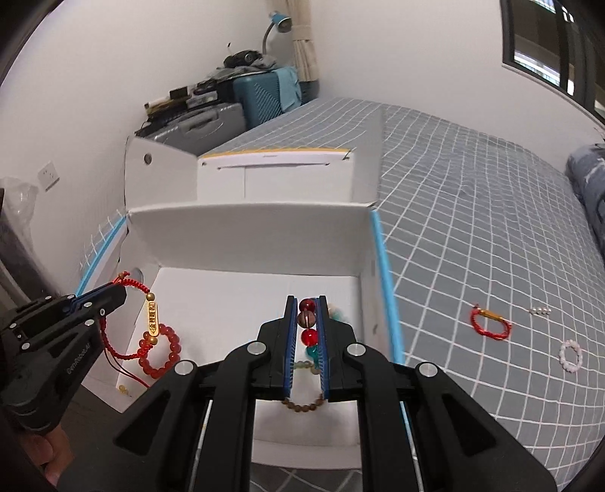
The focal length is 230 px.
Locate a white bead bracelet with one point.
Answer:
(570, 355)

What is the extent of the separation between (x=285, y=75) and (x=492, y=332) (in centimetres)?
125.1

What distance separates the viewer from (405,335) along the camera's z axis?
25.1cm

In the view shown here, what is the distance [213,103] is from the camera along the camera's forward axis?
2.654 feet

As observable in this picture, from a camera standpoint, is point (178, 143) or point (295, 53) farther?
point (295, 53)

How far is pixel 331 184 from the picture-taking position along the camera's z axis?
17.93 inches

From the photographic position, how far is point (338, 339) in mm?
88

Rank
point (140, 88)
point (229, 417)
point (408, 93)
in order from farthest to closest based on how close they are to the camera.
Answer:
point (408, 93) > point (140, 88) > point (229, 417)

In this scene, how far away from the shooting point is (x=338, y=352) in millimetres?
81

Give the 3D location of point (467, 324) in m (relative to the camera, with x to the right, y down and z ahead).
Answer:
(0.213, 0.105, 0.248)

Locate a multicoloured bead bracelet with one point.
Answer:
[307, 327]

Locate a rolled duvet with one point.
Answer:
[590, 189]

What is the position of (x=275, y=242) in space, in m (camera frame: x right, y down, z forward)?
(-0.041, -0.005, 0.283)

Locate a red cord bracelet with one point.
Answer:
[490, 324]

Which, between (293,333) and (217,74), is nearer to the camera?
(293,333)

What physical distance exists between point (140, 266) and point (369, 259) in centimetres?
32.8

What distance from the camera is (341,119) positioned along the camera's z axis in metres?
0.893

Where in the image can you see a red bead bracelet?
(161, 354)

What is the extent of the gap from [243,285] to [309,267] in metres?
0.096

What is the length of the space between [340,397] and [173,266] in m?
0.358

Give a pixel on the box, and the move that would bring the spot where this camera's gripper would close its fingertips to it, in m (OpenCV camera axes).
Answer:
(246,235), offset (-0.077, -0.050, 0.148)

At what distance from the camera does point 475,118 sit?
2.465 feet

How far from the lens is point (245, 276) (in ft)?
1.071
